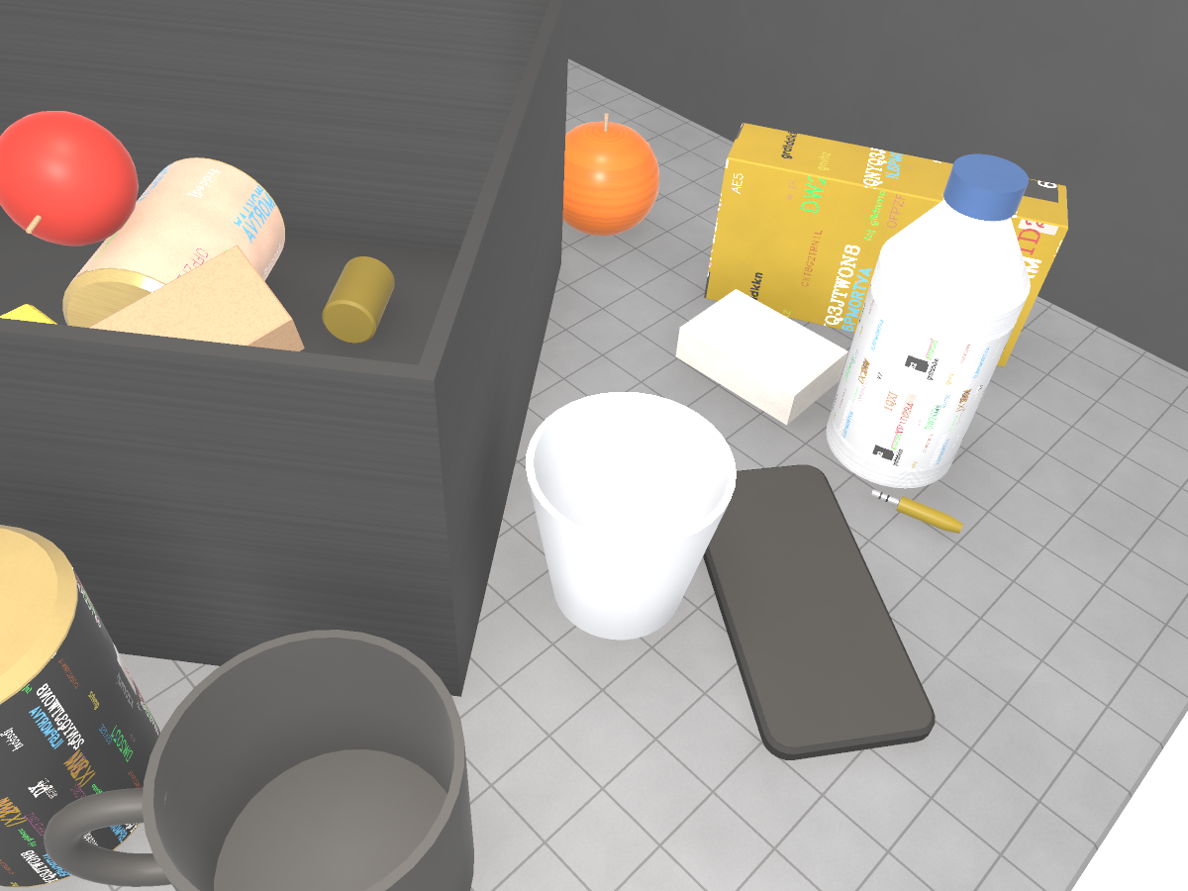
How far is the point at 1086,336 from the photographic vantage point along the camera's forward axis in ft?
1.91

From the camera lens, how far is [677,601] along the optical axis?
0.41 metres

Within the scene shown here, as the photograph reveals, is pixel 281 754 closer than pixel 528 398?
Yes

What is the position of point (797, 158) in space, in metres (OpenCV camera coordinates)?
(0.108, -0.152, 0.524)

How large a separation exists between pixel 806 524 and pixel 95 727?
0.30 metres

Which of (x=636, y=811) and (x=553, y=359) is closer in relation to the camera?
(x=636, y=811)

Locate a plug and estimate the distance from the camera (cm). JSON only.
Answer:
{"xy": [921, 512], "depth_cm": 46.8}

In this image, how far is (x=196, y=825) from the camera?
31.9 centimetres

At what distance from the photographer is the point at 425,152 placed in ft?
1.82

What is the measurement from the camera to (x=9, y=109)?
56.4 cm

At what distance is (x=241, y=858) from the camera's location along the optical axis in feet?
1.12

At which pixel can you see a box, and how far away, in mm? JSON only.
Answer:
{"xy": [760, 355], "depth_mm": 518}

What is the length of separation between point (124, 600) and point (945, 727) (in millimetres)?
324

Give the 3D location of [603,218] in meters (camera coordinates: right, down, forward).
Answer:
(0.006, -0.137, 0.594)

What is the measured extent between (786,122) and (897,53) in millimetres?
130

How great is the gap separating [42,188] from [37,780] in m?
0.27

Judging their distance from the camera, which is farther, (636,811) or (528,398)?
(528,398)

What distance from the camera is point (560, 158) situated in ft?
1.75

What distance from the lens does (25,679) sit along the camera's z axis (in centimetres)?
27.3
